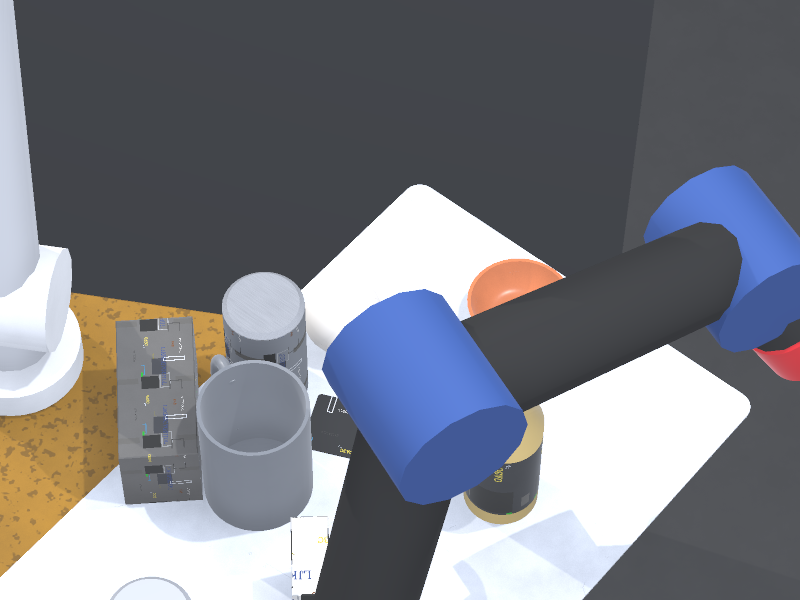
Question: Let me know the depth of the box seen at (158, 410). Give it in m. Digits only.
Answer: 2.09

Question: So how far away from us is the can seen at (266, 322) in this picture, in m? Digits only.
Answer: 2.08

Question: Estimate the camera's range to the mug seen at (255, 423). Give it in m. Digits only.
Answer: 2.14

Question: Taking depth into account, what's the distance between the spot at (358, 296) and the can seen at (266, 322), in m? Digits only.
Answer: 0.11

Question: depth from camera for the spot at (358, 296)
Give it in m. Digits only.
Answer: 2.17

Question: Q: distance between the mug seen at (255, 423) and the box seen at (158, 410), in m? Digits only.
Answer: 0.09

